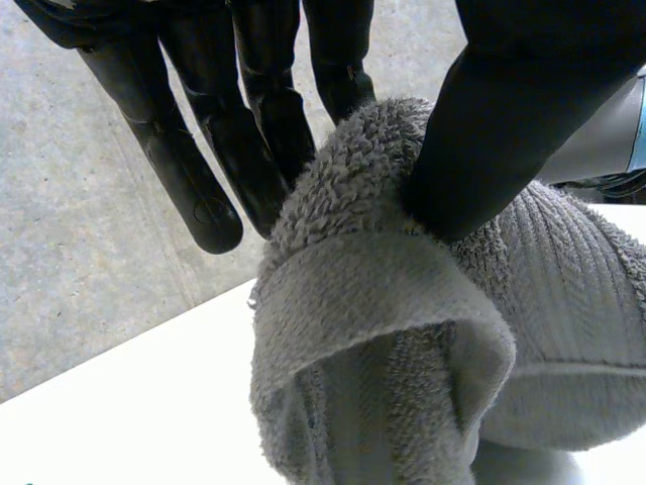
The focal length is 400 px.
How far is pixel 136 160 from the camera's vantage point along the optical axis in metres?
0.716

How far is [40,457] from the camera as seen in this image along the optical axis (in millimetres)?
492

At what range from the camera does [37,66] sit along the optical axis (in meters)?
0.616

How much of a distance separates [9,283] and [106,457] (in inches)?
14.18

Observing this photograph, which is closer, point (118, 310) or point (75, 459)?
point (75, 459)

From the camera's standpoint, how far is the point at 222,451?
0.416 m

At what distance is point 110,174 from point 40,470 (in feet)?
1.495

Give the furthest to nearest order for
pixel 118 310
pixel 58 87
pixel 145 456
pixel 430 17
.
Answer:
pixel 430 17
pixel 118 310
pixel 58 87
pixel 145 456

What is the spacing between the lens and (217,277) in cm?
83.0

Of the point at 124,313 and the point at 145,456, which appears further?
the point at 124,313

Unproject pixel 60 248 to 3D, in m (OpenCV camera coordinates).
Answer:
(-0.447, 0.004, 0.665)

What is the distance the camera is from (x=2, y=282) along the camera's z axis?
0.627 meters

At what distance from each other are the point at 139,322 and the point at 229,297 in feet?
0.570

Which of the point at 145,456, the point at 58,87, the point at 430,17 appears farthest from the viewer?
the point at 430,17

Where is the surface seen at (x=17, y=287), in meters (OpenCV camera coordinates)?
(-0.499, 0.068, 0.639)

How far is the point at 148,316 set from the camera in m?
0.761

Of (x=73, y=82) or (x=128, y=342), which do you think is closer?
(x=73, y=82)

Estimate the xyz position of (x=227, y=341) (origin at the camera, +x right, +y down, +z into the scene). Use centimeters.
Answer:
(-15.5, 15.3, 63.8)

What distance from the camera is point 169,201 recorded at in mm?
757

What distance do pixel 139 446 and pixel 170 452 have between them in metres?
0.050

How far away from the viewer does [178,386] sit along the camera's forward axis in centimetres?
55.3

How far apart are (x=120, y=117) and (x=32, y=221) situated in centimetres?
22.6

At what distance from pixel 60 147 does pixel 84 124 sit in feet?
0.176
